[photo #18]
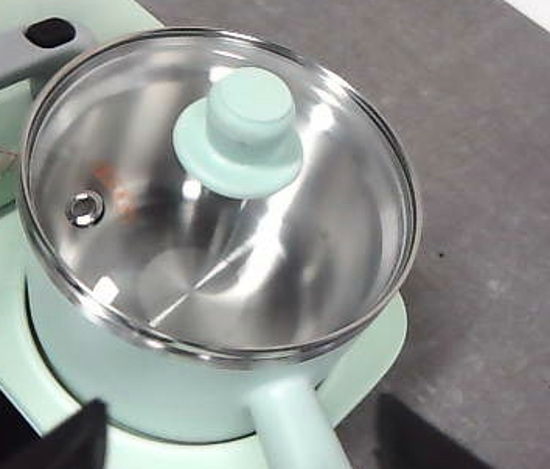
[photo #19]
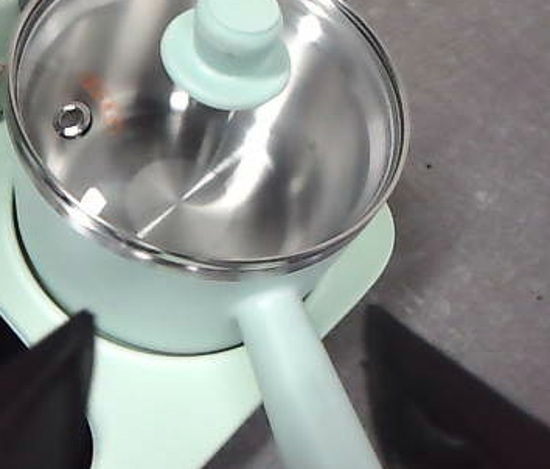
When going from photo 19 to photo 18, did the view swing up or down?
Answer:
Up
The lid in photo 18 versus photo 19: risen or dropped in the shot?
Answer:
Dropped
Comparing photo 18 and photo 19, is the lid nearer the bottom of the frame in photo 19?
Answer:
No
